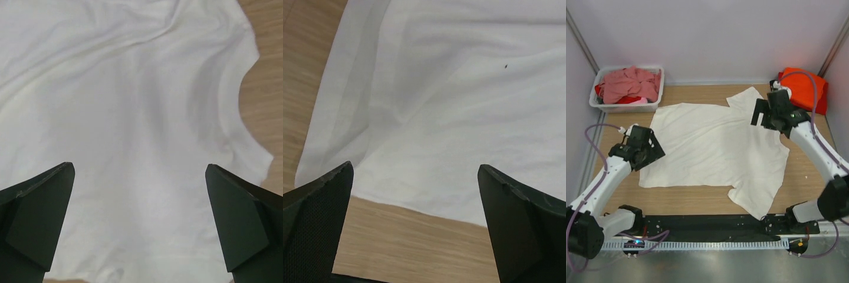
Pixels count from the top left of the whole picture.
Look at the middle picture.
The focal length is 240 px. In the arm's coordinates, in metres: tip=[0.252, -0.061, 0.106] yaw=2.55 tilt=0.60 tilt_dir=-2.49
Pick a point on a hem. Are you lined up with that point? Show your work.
Hem: at (411, 202)
Going straight down, the gripper lands at: (397, 129)
Gap right in the picture ≈ 0.013 m
Gap up in the picture ≈ -0.090 m
Picture right, in the arm's axes = (cos(yaw), sin(yaw)) = (cos(2.55), sin(2.55)) = (-0.830, 0.558)
Picture up, in the arm's axes = (-sin(yaw), cos(yaw)) = (-0.558, -0.830)
Move = gap right × picture right + gap up × picture up = 0.013 × (-0.830, 0.558) + (-0.090) × (-0.558, -0.830) = (0.039, 0.082) m
New position = tip + move = (0.252, -0.061) + (0.039, 0.082) = (0.291, 0.021) m
Length of the move = √(0.039² + 0.082²) = 0.091 m
Lined up (within 0.02 m)? 0.091 ≥ 0.02, so no
